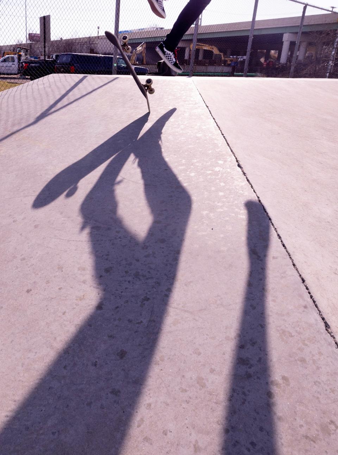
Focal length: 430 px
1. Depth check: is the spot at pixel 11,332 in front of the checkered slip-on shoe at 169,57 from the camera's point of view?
yes
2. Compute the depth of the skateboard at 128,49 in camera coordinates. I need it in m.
about 3.623 m
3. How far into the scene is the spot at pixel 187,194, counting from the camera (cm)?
about 254.2 cm
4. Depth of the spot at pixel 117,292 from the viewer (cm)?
about 220.1 cm
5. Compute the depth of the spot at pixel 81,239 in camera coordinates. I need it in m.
about 2.368 m
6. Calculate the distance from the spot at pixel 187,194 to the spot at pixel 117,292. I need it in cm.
about 73.0 cm
